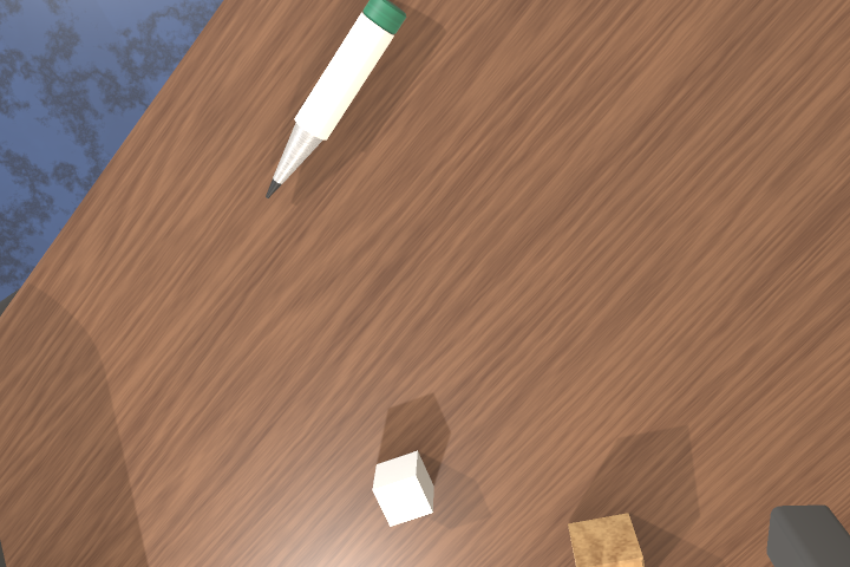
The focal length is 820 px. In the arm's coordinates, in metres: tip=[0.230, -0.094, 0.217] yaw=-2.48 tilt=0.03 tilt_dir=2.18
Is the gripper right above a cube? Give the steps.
Cube: pixel (404, 488)
Going straight down, the gripper lands at: (435, 143)
Gap right in the picture ≈ -0.020 m
Gap up in the picture ≈ -0.167 m
Picture right, in the arm's axes = (cos(yaw), sin(yaw)) = (cos(-2.48), sin(-2.48)) = (-0.789, -0.614)
Picture up, in the arm's axes = (-sin(yaw), cos(yaw)) = (0.614, -0.789)
Move = gap right × picture right + gap up × picture up = -0.020 × (-0.789, -0.614) + (-0.167) × (0.614, -0.789) = (-0.087, 0.144) m
Target = tip + move = (0.230, -0.094) + (-0.087, 0.144) = (0.143, 0.050) m
Length of the move = √((-0.087)² + 0.144²) = 0.168 m
Lined up (within 0.02 m)? 0.168 ≥ 0.02, so no
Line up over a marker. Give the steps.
Marker: pixel (339, 84)
Going straight down, the gripper lands at: (435, 143)
Gap right in the picture ≈ -0.039 m
Gap up in the picture ≈ 0.029 m
Picture right, in the arm's axes = (cos(yaw), sin(yaw)) = (cos(-2.48), sin(-2.48)) = (-0.789, -0.614)
Picture up, in the arm's axes = (-sin(yaw), cos(yaw)) = (0.614, -0.789)
Move = gap right × picture right + gap up × picture up = -0.039 × (-0.789, -0.614) + 0.029 × (0.614, -0.789) = (0.049, 0.001) m
Target = tip + move = (0.230, -0.094) + (0.049, 0.001) = (0.279, -0.093) m
Length of the move = √(0.049² + 0.001²) = 0.049 m
Lined up to begin with (within 0.02 m)? 0.049 ≥ 0.02, so no
